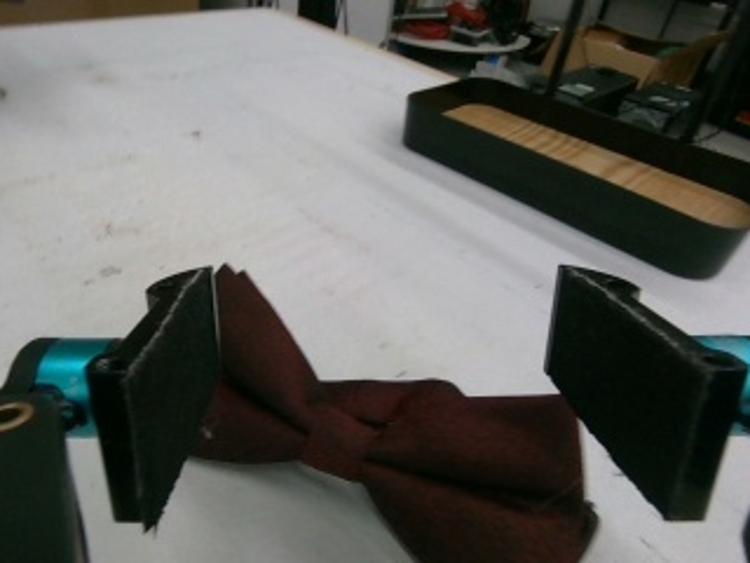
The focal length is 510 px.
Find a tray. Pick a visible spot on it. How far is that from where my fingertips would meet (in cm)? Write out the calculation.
Where the fingertips would meet: pixel (370, 310), depth ≈ 11.2 cm
Tray: pixel (708, 198), depth ≈ 29.0 cm
Forward = object depth − fingertip depth = 29.0 − 11.2 = 17.8 cm
Right of the fingertips ≈ 20.9 cm
Down from the fingertips ≈ -5.4 cm
Distance = √(forward² + right² + down²) = √(17.8² + 20.9² + (-5.4)²) = 28.0 cm
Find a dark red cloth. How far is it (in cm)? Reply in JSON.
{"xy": [462, 463], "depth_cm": 12.4}
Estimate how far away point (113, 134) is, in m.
0.321
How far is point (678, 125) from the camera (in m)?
1.471
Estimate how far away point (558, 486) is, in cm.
12.3
